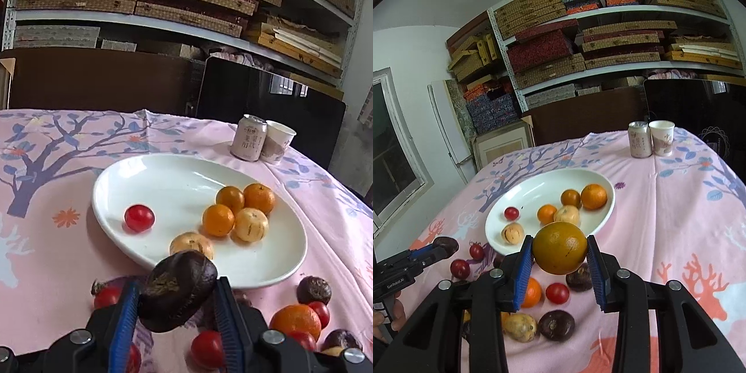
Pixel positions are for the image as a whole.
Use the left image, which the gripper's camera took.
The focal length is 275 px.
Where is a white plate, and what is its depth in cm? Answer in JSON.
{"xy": [180, 175], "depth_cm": 40.5}
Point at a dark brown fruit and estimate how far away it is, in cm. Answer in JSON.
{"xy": [179, 297], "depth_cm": 11.2}
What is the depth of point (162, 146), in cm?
52.7
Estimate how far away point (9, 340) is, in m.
0.164
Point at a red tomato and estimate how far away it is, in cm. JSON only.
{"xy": [138, 218], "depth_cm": 27.9}
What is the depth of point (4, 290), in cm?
19.7
